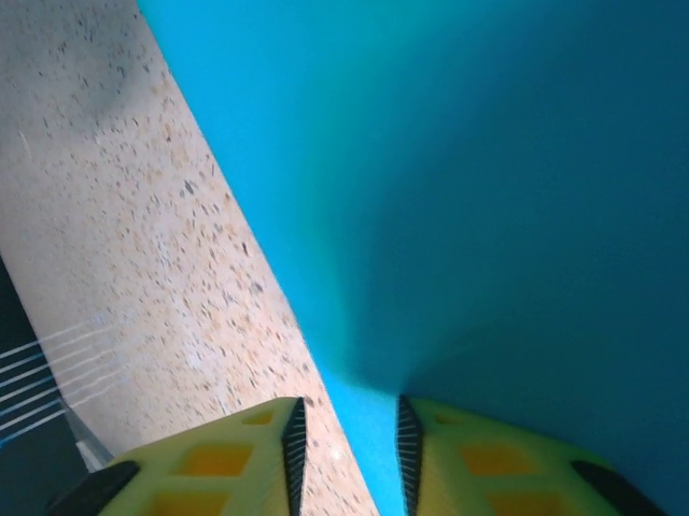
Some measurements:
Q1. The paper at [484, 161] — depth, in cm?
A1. It's 6.4 centimeters away.

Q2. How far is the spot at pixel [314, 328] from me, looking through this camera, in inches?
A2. Estimated at 4.2 inches.

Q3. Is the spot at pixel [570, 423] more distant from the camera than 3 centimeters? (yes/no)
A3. yes

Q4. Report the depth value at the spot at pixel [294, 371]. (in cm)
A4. 12.4 centimeters from the camera.

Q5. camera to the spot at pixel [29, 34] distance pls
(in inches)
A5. The spot at pixel [29, 34] sits about 7.1 inches away.

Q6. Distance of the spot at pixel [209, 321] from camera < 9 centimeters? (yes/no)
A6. no

